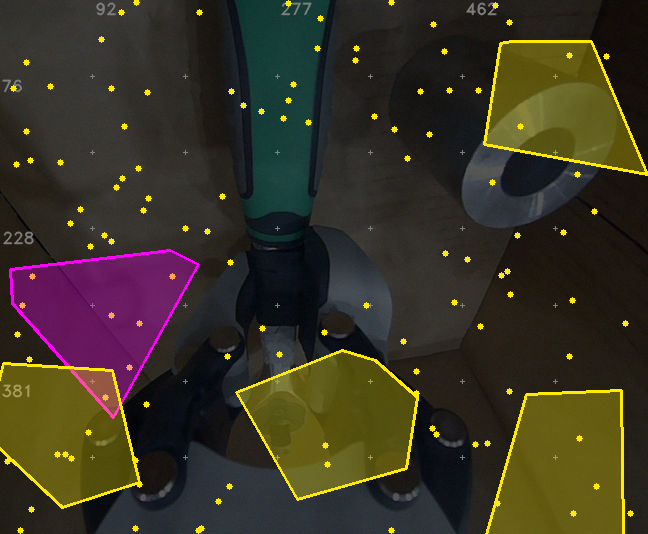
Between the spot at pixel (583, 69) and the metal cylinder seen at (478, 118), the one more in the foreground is the metal cylinder seen at (478, 118).
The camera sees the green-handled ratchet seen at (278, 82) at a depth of seven centimetres.
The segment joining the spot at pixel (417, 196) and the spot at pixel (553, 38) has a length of seven centimetres.
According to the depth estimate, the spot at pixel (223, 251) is fifteen centimetres from the camera.
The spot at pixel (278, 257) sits eleven centimetres from the camera.
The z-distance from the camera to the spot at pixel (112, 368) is seventeen centimetres.
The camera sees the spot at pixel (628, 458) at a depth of thirteen centimetres.
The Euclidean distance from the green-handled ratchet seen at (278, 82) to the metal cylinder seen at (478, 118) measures five centimetres.
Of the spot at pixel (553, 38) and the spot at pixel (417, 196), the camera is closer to the spot at pixel (553, 38).
